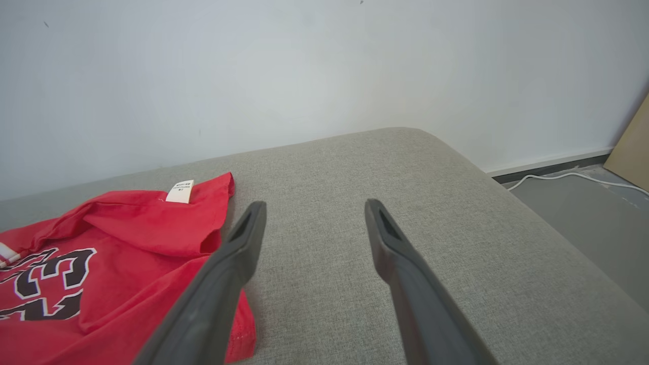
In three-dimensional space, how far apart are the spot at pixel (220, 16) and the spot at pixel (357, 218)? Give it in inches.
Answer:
16.6 in
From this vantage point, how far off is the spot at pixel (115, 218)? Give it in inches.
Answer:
10.2 in
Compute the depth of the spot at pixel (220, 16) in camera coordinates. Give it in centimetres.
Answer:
42.5 cm
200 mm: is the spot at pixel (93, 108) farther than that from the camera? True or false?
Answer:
true
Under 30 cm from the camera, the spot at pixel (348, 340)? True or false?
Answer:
true
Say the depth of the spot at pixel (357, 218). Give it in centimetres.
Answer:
26.6 cm
